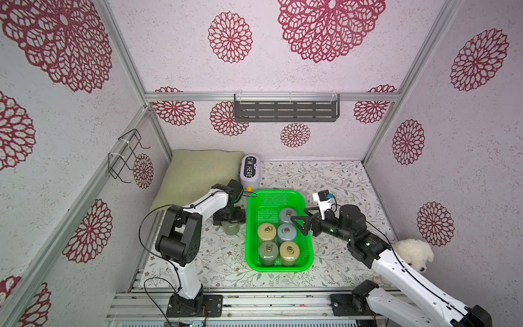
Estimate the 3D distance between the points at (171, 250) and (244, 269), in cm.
42.4
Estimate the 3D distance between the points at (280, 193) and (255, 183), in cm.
14.3
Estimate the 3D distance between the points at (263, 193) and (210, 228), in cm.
30.2
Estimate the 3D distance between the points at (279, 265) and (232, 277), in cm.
19.9
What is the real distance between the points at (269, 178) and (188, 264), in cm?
73.0
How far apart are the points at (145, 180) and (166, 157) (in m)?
0.257
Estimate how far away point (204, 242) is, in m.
0.921
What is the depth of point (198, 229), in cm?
51.4
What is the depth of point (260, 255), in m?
0.806
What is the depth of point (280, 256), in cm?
79.9
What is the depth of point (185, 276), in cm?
56.2
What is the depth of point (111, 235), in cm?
76.6
